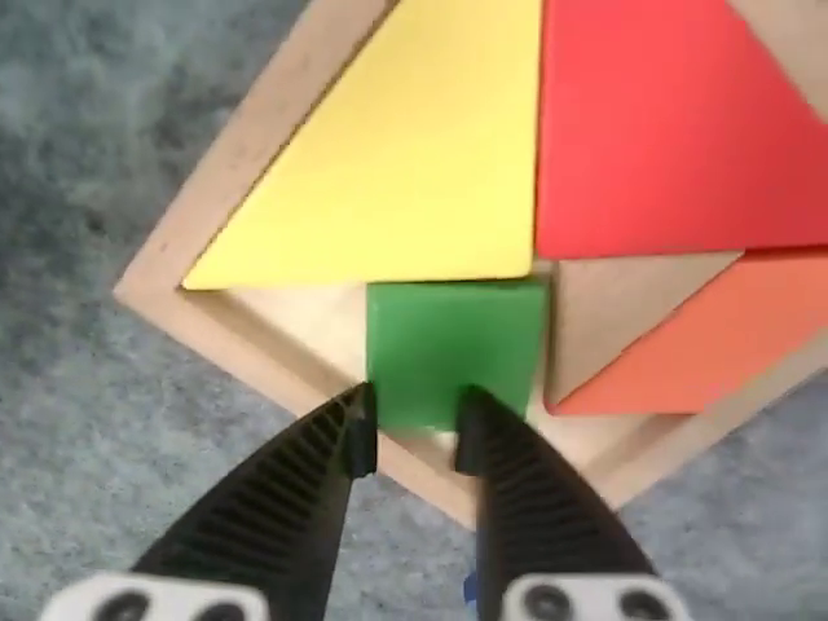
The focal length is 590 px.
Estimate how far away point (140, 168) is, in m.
0.114
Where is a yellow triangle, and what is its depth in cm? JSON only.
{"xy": [414, 170], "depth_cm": 10.6}
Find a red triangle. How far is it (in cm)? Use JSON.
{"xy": [660, 130], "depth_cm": 10.1}
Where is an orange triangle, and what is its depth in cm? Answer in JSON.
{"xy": [699, 351], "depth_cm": 12.1}
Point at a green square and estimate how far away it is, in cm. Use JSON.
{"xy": [453, 342], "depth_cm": 11.9}
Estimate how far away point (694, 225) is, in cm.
10.8
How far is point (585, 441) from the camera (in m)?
0.137
